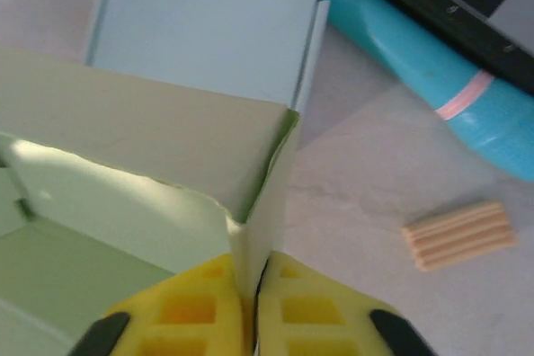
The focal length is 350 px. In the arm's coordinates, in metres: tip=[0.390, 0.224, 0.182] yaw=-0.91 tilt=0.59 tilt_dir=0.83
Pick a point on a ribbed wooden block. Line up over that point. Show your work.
Ribbed wooden block: pixel (468, 232)
Going straight down, the gripper lands at: (272, 217)
Error right in the picture ≈ 0.126 m
Error up in the picture ≈ -0.008 m
Picture right, in the arm's axes = (cos(yaw), sin(yaw)) = (cos(-0.91), sin(-0.91)) = (0.614, -0.790)
Picture up, in the arm's axes = (-sin(yaw), cos(yaw)) = (0.790, 0.614)
Move = error right × picture right + error up × picture up = 0.126 × (0.614, -0.790) + (-0.008) × (0.790, 0.614) = (0.071, -0.104) m
Target = tip + move = (0.390, 0.224) + (0.071, -0.104) = (0.461, 0.120) m
Length of the move = √(0.071² + (-0.104)²) = 0.126 m
Lined up before the move (within 0.02 m)? 0.126 ≥ 0.02, so no
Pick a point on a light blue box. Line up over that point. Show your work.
Light blue box: pixel (244, 40)
Going straight down, the gripper lands at: (272, 217)
Error right in the picture ≈ -0.014 m
Error up in the picture ≈ 0.115 m
Picture right, in the arm's axes = (cos(yaw), sin(yaw)) = (cos(-0.91), sin(-0.91)) = (0.614, -0.790)
Picture up, in the arm's axes = (-sin(yaw), cos(yaw)) = (0.790, 0.614)
Move = error right × picture right + error up × picture up = -0.014 × (0.614, -0.790) + 0.115 × (0.790, 0.614) = (0.082, 0.082) m
Target = tip + move = (0.390, 0.224) + (0.082, 0.082) = (0.472, 0.306) m
Length of the move = √(0.082² + 0.082²) = 0.116 m
Lined up before the move (within 0.02 m)? 0.116 ≥ 0.02, so no
